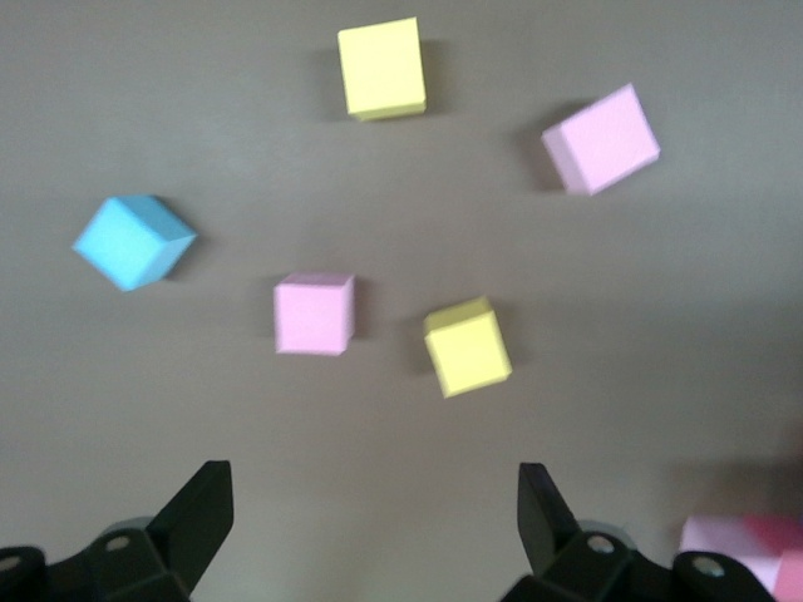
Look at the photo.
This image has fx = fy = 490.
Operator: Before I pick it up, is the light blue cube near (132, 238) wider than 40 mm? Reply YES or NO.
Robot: YES
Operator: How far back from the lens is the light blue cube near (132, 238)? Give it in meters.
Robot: The light blue cube near (132, 238) sits about 0.424 m away.
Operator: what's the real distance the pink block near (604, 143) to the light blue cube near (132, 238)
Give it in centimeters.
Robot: The distance is about 40.5 cm.
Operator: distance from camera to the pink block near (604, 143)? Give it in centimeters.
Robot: Close to 38.4 cm.
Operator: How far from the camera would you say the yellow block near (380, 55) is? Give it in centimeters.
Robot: Around 37.5 cm.
